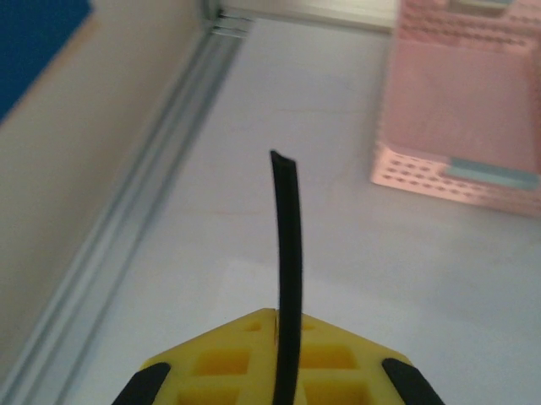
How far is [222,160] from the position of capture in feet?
1.355

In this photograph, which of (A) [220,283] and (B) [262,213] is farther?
(B) [262,213]

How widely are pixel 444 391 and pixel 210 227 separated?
10.84 inches

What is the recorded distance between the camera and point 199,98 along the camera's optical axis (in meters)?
0.476

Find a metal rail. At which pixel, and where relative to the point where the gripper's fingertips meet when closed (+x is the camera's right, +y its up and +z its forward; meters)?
(144,212), offset (-0.149, 0.023, 0.296)

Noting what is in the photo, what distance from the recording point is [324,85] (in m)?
0.466

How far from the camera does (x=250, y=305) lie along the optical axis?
33.3 centimetres

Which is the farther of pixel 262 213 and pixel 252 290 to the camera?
pixel 262 213

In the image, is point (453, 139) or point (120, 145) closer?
point (453, 139)

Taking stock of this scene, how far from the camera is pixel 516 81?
453mm

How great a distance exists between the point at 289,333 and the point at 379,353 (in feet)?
0.081

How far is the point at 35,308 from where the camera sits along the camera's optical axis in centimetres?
35.7

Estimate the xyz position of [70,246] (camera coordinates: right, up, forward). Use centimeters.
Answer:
(-23.8, -5.3, 39.2)

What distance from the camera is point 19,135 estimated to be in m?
0.298

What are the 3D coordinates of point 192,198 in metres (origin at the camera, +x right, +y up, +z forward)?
(-0.092, 0.004, 0.389)

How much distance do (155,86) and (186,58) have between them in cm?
8.1

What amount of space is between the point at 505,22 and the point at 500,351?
42.2 centimetres

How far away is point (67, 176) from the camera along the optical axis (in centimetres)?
36.4
